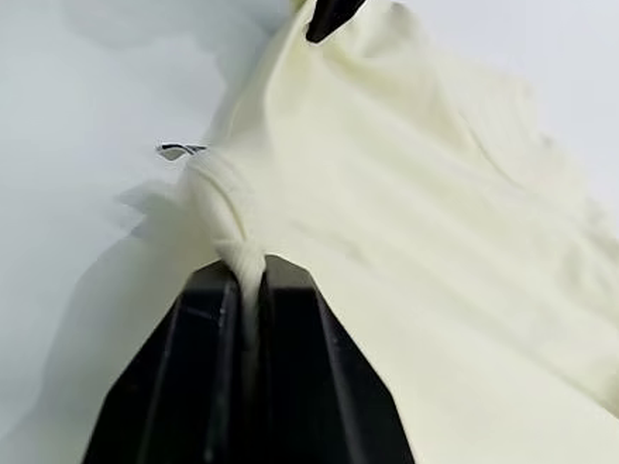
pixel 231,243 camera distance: 9.9 cm
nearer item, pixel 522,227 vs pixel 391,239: pixel 391,239
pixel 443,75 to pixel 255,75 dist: 10.7 cm
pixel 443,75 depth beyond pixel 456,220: 3.1 cm
